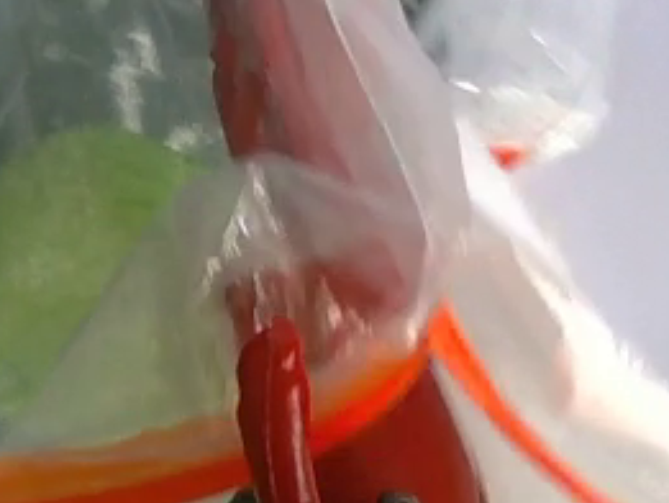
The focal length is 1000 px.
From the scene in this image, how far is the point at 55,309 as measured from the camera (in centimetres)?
28.6

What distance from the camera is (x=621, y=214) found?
2.055ft

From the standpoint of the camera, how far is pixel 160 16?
1.203 ft

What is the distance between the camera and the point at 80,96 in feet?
1.115

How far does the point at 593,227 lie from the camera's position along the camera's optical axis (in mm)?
637

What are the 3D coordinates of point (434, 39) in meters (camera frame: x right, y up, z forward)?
(0.050, 0.104, 0.517)

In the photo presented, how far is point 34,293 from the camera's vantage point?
288 mm

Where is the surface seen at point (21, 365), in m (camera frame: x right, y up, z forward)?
(-0.089, -0.033, 0.285)

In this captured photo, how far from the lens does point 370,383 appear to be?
0.141 metres

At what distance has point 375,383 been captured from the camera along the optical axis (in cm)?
14.2

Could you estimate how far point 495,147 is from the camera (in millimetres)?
497

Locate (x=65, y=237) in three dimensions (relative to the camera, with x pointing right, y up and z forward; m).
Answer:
(-0.078, 0.003, 0.294)
